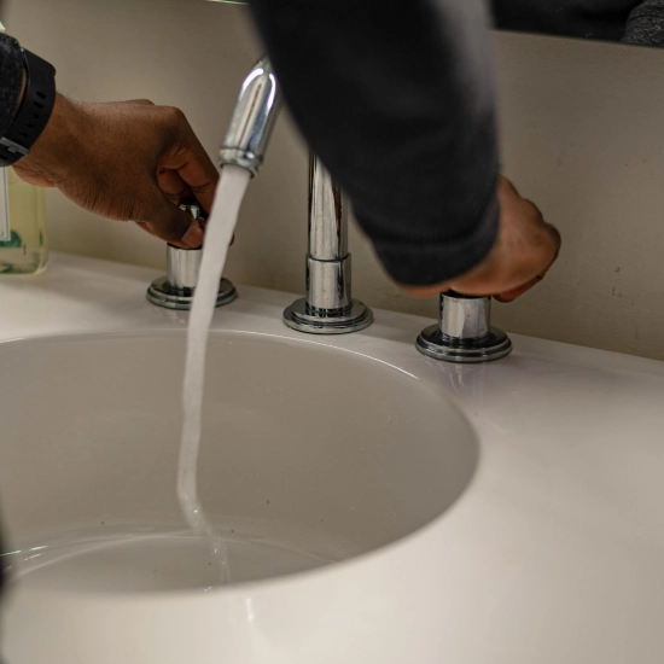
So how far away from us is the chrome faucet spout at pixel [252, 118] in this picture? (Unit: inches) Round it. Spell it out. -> Thirty-one inches.
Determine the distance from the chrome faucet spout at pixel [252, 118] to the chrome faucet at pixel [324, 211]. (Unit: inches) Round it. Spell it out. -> Seven inches.
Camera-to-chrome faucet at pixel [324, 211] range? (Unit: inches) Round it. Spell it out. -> Thirty-eight inches.
